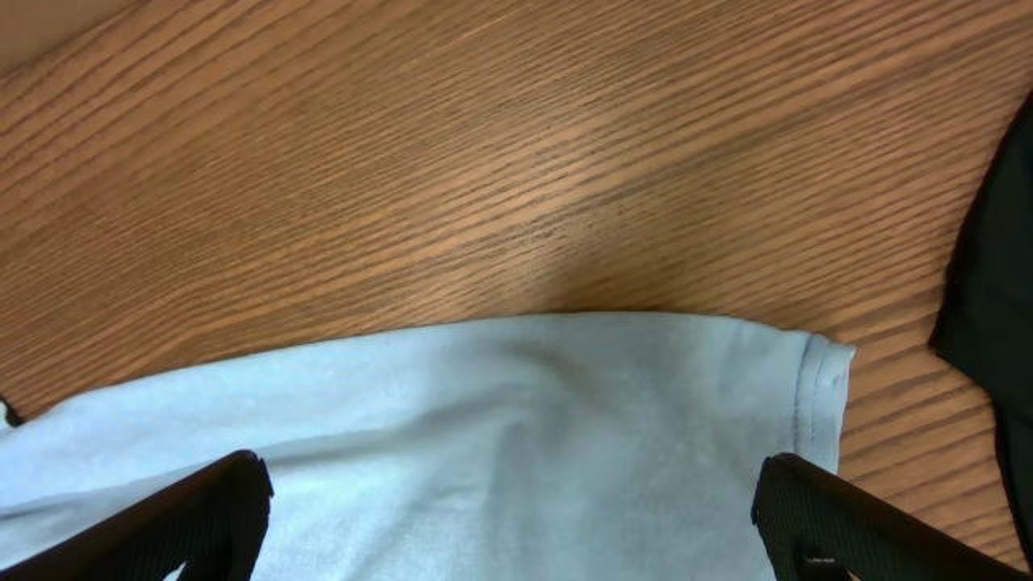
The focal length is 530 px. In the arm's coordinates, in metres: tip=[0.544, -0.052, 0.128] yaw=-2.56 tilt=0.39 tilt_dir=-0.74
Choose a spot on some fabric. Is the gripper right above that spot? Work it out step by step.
Fabric: at (525, 446)
Spot straight below the gripper: (544, 354)
Gap right in the image ≈ -0.007 m
Gap up in the image ≈ -0.040 m
Image right, in the arm's axes = (cos(yaw), sin(yaw)) = (cos(-2.56), sin(-2.56)) = (-0.836, -0.549)
Image up, in the arm's axes = (-sin(yaw), cos(yaw)) = (0.549, -0.836)
Move = gap right * image right + gap up * image up = -0.007 * (-0.836, -0.549) + (-0.040) * (0.549, -0.836) = (-0.016, 0.037) m
Target = tip + move = (0.544, -0.052) + (-0.016, 0.037) = (0.528, -0.015) m
Distance to move = sqrt((-0.016)^2 + 0.037^2) = 0.040 m
Lined up (within 0.02 m)? 0.040 >= 0.02, so no
